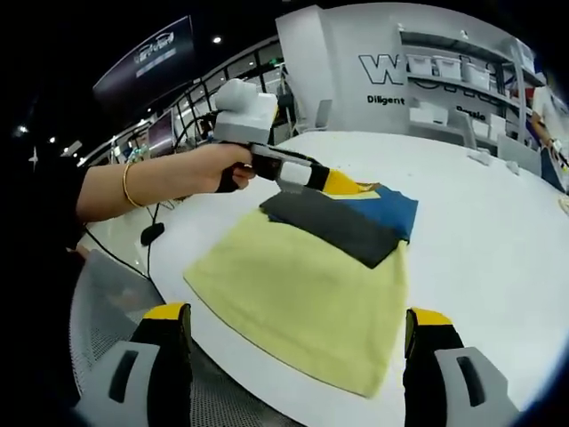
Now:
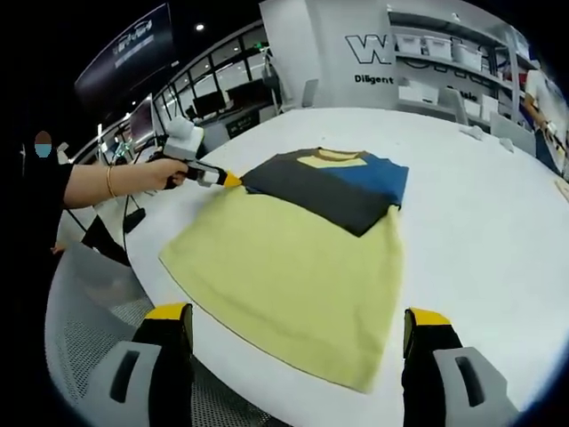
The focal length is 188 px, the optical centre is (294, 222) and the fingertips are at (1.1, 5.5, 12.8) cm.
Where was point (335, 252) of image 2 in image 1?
[350, 281]
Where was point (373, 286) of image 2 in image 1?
[382, 312]
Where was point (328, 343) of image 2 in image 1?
[340, 357]
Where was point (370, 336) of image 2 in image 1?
[376, 352]
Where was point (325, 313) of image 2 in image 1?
[340, 333]
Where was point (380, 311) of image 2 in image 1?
[387, 332]
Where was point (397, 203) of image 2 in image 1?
[406, 238]
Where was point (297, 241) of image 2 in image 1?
[316, 270]
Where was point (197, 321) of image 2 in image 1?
[219, 333]
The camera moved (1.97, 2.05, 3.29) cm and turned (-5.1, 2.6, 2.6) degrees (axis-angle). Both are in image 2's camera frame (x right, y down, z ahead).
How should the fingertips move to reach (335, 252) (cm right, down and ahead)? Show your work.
Match in image 1: (350, 281)
Lens distortion: small
With the camera's turn undone = (350, 281) rotated by (5.1, -2.6, -2.6) degrees = (342, 260)
Parallax in y = 260 − 252 = 8 px, too small to triangulate
Depth ≈ 22.6 cm
Right of the camera ≈ 5.1 cm
Down from the camera ≈ 3.6 cm
From the fingertips = (right, down, depth) − fingertips = (5.1, 3.6, 22.6) − (1.1, 5.5, 12.8) = (4.0, -1.9, 9.8) cm
If I closed now, would that point be between the fingertips? no
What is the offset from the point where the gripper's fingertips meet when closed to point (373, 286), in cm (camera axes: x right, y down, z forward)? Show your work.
Match in image 1: (382, 312)
Lens distortion: too large to triangulate
Depth ≈ 18.1 cm
Right of the camera ≈ 8.5 cm
Down from the camera ≈ 6.9 cm
From the fingertips = (right, down, depth) − fingertips = (8.5, 6.9, 18.1) − (1.1, 5.5, 12.8) = (7.4, 1.4, 5.3) cm
If I closed now, would that point be between the fingertips? no
